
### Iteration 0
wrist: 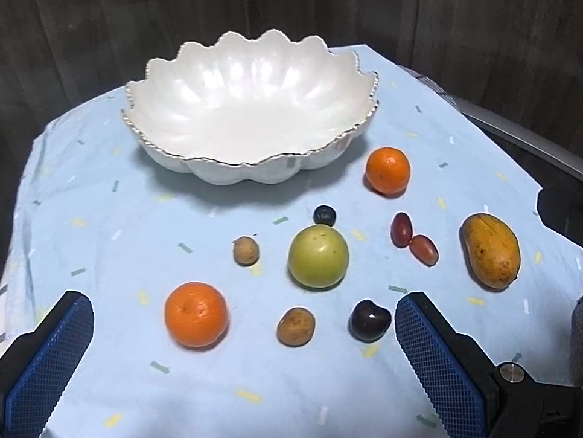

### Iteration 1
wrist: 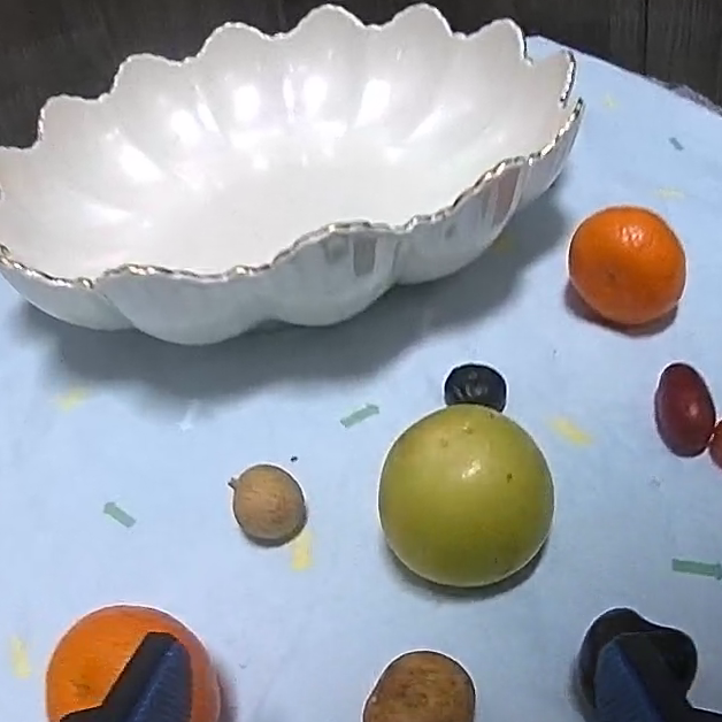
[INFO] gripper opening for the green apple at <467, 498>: 2in.
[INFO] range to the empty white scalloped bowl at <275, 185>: 14in.
